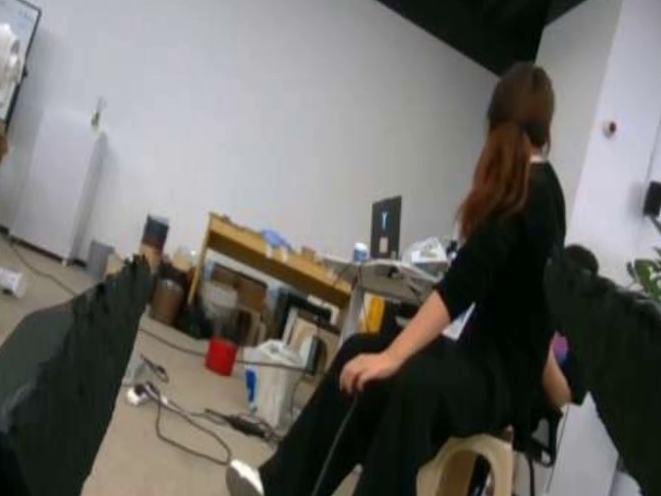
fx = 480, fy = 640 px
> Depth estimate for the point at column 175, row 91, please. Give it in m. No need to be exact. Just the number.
4.94
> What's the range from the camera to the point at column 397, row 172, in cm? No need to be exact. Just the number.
557
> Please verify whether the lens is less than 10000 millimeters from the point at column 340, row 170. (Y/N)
Y
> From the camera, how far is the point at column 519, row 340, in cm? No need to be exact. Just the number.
134
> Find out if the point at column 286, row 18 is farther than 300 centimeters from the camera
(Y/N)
Y
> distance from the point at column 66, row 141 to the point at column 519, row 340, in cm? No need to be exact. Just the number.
439
